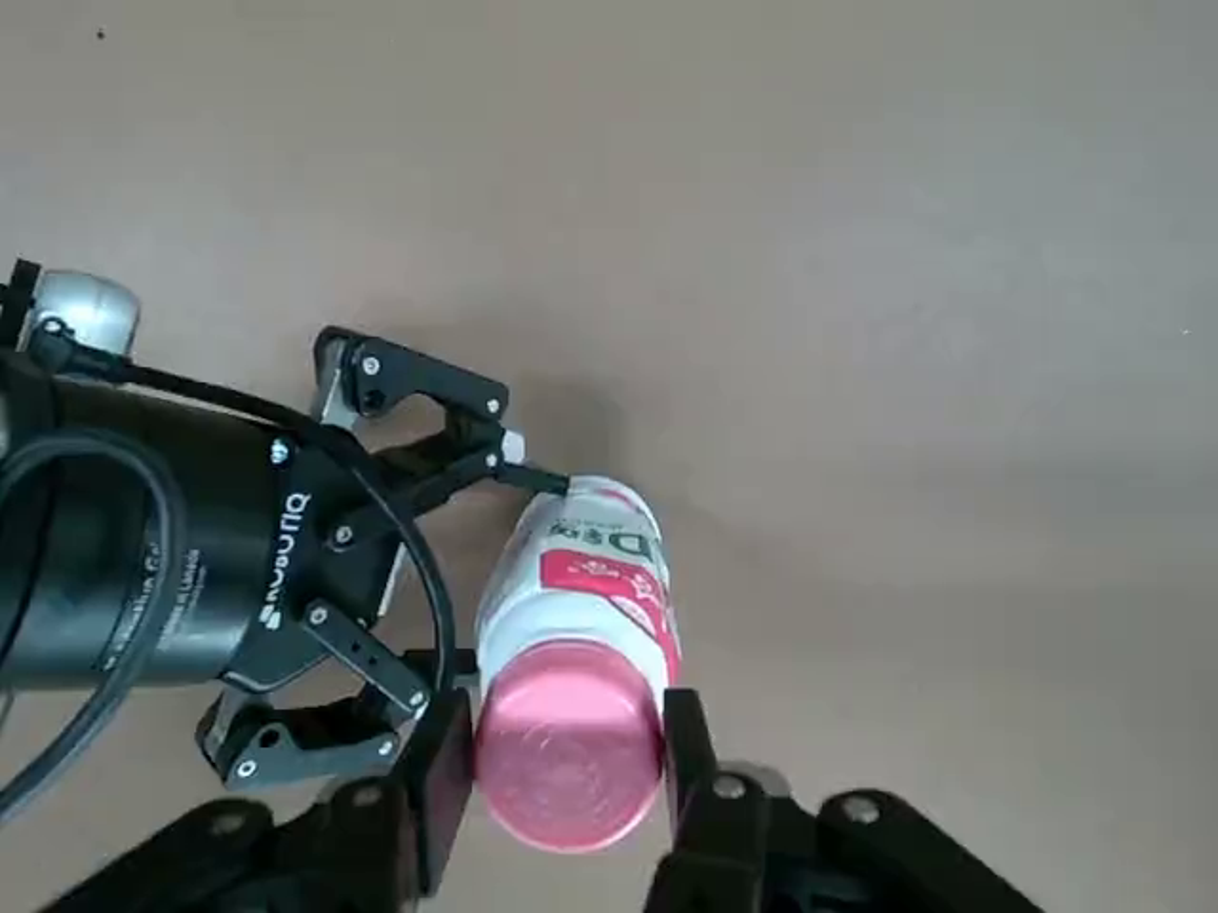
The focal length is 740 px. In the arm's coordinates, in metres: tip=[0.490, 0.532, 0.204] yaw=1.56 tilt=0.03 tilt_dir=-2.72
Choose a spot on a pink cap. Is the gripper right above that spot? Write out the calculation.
Pink cap: at (568, 727)
Spot straight below the gripper: (571, 717)
Error right in the picture: about 0.001 m
Error up in the picture: about 0.003 m
Picture right, in the arm's axes = (cos(yaw), sin(yaw)) = (cos(1.56), sin(1.56)) = (0.011, 1.000)
Picture up, in the arm's axes = (-sin(yaw), cos(yaw)) = (-1.000, 0.011)
Move = error right * picture right + error up * picture up = 0.001 * (0.011, 1.000) + 0.003 * (-1.000, 0.011) = (-0.003, 0.001) m
New position = tip + move = (0.490, 0.532) + (-0.003, 0.001) = (0.487, 0.533) m
Distance to move = sqrt((-0.003)^2 + 0.001^2) = 0.003 m
Lined up (within 0.02 m)? 0.003 < 0.02, so yes
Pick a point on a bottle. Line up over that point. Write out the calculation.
Bottle: at (577, 626)
Spot straight below the gripper: (571, 717)
Error right in the picture: about 0.001 m
Error up in the picture: about 0.016 m
Picture right, in the arm's axes = (cos(yaw), sin(yaw)) = (cos(1.56), sin(1.56)) = (0.011, 1.000)
Picture up, in the arm's axes = (-sin(yaw), cos(yaw)) = (-1.000, 0.011)
Move = error right * picture right + error up * picture up = 0.001 * (0.011, 1.000) + 0.016 * (-1.000, 0.011) = (-0.016, 0.001) m
New position = tip + move = (0.490, 0.532) + (-0.016, 0.001) = (0.474, 0.533) m
Distance to move = sqrt((-0.016)^2 + 0.001^2) = 0.016 m
Lined up to begin with (within 0.02 m)? 0.016 < 0.02, so yes
